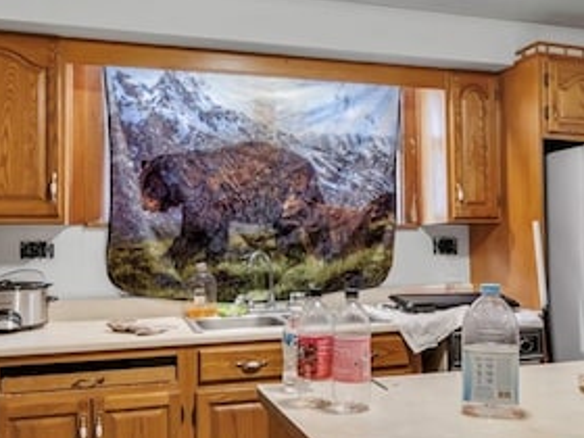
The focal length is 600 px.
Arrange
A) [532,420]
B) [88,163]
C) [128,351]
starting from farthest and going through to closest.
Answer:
[88,163] → [128,351] → [532,420]

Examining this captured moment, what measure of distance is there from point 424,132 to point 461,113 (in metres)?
0.22

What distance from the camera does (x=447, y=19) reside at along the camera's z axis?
10.4 feet

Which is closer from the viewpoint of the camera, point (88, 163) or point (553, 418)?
point (553, 418)

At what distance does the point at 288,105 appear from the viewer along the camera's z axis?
3.17 m

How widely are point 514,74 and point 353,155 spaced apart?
952 millimetres

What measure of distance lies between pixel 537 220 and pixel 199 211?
1712 mm

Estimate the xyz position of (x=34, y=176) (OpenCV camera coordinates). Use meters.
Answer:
(-1.10, -0.18, 2.57)

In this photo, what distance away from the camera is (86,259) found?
9.38 feet

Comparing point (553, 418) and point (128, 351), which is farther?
point (128, 351)

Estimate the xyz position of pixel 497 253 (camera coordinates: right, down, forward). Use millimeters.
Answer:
(1132, 195, 3311)

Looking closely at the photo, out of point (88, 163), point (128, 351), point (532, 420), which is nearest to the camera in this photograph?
point (532, 420)

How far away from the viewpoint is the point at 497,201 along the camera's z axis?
3284 mm

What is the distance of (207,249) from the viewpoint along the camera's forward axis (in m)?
3.01

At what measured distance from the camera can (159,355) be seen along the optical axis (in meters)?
2.32

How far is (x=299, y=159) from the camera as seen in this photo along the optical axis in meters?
3.19

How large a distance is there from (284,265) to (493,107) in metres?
1.44

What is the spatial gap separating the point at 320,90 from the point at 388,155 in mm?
525

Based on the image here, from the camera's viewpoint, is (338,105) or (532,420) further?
(338,105)

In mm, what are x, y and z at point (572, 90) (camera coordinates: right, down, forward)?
(1424, -646, 3090)

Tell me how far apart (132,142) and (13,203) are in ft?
2.02

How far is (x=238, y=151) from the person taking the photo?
3.08 meters

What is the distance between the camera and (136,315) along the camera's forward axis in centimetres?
288
